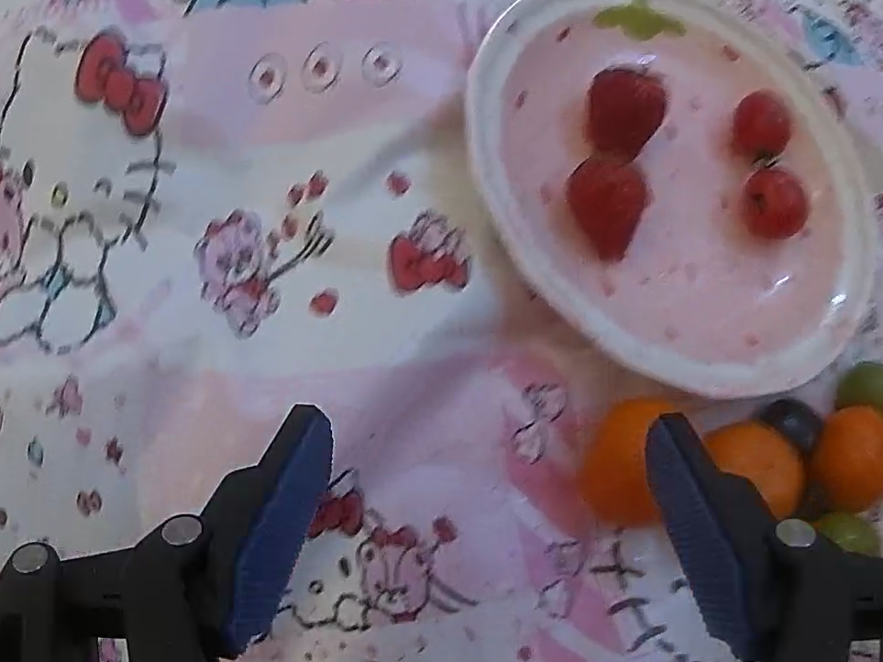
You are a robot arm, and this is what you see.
> which direction does the cloth at x=124, y=204 need to be dragged to reach the plate at x=704, y=308, right or left?
Right.
> How far should the strawberry at x=608, y=196 move left/right, up/down and forward/back, in the camera's frame, to reach where the plate at x=704, y=308 is?
Right 4.4 cm, down 4.2 cm, forward 1.6 cm.
> If the cloth at x=124, y=204 were slid to the plate at x=704, y=308, which way would it move in the image, down or up?
Down.
> Hey, can you tell me if the strawberry at x=608, y=196 is wider than 7 cm?
No.
